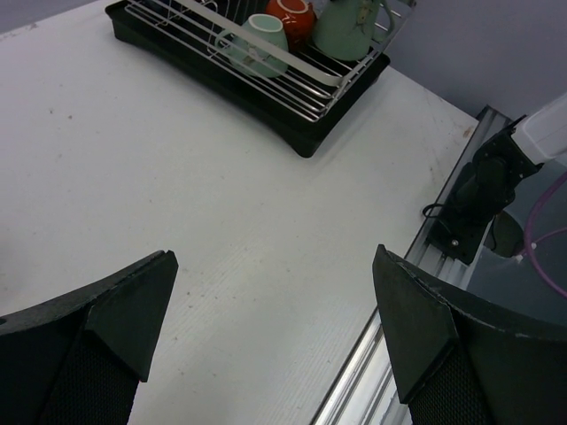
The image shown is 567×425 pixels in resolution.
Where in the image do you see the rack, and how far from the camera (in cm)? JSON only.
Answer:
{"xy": [292, 133], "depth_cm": 50.6}

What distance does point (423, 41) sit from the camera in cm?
70.0

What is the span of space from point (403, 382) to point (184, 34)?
600 mm

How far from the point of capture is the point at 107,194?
43.3 centimetres

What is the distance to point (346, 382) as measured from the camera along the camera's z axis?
0.378 meters

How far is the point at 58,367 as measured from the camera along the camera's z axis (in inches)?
2.99

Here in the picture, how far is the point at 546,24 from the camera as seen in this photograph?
22.82 inches

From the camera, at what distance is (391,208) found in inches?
20.56

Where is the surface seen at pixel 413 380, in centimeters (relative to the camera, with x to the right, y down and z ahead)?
(3.7, 5.0, 10.3)

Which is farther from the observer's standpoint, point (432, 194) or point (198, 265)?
point (432, 194)

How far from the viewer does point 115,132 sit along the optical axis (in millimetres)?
483

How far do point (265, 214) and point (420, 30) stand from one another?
52.7 centimetres

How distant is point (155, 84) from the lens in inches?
21.52

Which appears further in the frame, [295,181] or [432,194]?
[432,194]

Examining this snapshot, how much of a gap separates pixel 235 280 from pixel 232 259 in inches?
1.05

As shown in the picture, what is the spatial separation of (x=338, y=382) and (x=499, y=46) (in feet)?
2.147

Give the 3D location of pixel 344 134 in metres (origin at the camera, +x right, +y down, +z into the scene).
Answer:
(0.093, -0.137, 0.583)

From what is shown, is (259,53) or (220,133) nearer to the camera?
(259,53)
